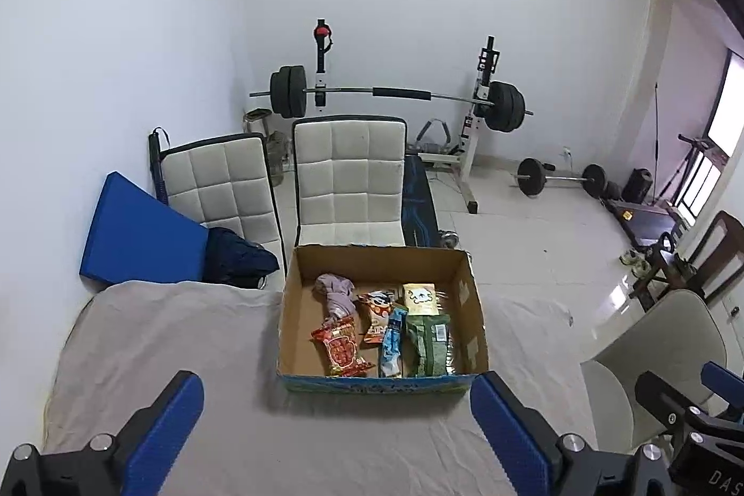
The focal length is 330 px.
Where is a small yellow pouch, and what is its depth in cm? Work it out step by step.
Pixel: (420, 298)
Opposite edges: (403, 299), (437, 299)
Size in the image = 437 − 403 = 34 px
Real size ≈ 6.6 cm
Distance from the camera = focal length × real size ÷ size in the image = 330 × 6.6 ÷ 34 = 64.1 cm
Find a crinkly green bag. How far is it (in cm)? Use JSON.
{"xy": [429, 343], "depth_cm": 54.6}
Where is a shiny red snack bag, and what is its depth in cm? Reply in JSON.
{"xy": [341, 352], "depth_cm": 56.5}
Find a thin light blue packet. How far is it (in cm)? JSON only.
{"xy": [392, 348], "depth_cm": 57.1}
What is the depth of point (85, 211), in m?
0.594
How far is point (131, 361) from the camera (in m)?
0.545
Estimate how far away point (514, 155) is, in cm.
212.7
